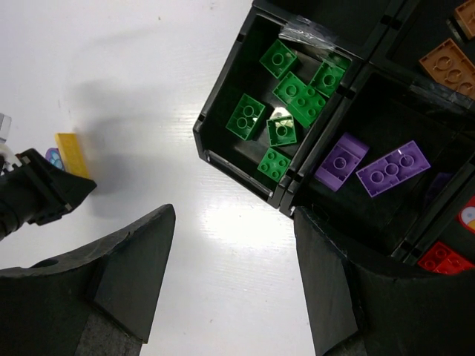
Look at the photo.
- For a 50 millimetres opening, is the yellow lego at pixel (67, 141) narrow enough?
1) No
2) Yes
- 2
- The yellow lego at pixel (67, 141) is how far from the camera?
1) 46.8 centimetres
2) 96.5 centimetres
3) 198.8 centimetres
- 1
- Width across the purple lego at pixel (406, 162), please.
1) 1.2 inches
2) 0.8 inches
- 1
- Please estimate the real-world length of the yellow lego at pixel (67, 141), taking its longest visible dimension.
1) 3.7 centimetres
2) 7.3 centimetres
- 2
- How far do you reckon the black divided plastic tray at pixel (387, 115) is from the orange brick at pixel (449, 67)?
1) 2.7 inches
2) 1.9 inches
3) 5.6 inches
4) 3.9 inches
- 1
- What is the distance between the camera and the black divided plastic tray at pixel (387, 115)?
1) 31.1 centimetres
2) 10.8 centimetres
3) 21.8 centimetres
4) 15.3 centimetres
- 1
